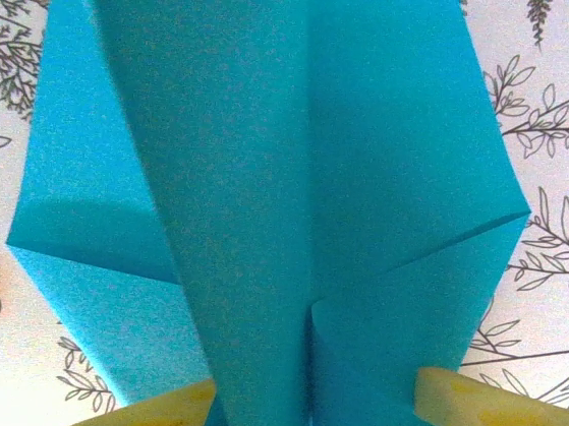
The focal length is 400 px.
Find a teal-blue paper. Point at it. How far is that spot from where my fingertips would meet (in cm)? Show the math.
Where the fingertips would meet: pixel (331, 389), depth ≈ 9.4 cm
Teal-blue paper: pixel (317, 141), depth ≈ 8.5 cm
Ahead = object depth − fingertip depth = 8.5 − 9.4 = -0.9 cm
Right of the fingertips ≈ -0.3 cm
Down from the fingertips ≈ -5.6 cm
Total distance = √(ahead² + right² + down²) = √((-0.9)² + (-0.3)² + (-5.6)²) = 5.7 cm
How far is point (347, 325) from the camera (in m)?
0.09
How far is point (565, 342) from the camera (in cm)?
9.6
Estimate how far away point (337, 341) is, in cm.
8.5
